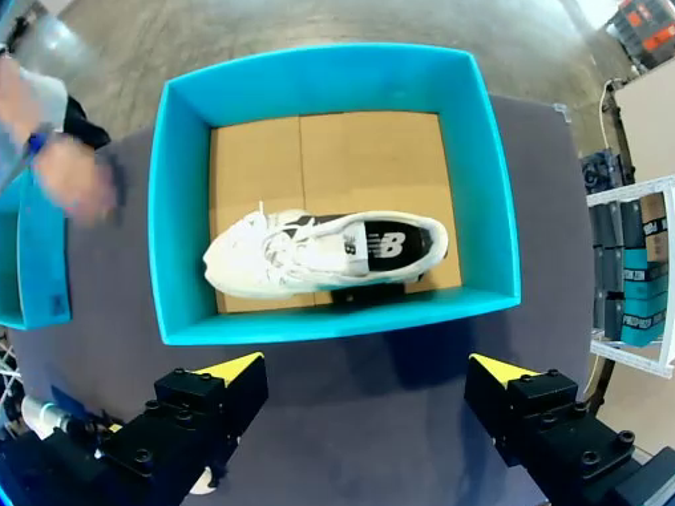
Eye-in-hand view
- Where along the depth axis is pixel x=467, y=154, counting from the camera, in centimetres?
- Around 31.3 cm
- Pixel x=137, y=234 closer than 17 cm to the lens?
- No
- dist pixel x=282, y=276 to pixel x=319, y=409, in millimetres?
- Around 232 mm
